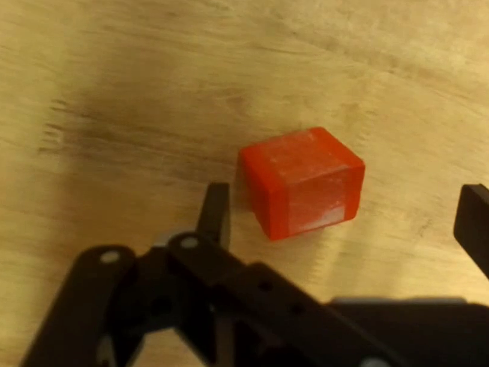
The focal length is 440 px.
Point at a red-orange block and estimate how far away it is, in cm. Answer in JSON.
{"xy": [304, 184], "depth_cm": 16.4}
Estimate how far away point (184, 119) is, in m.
0.19
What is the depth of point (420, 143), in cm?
21.9
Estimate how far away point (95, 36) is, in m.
0.17
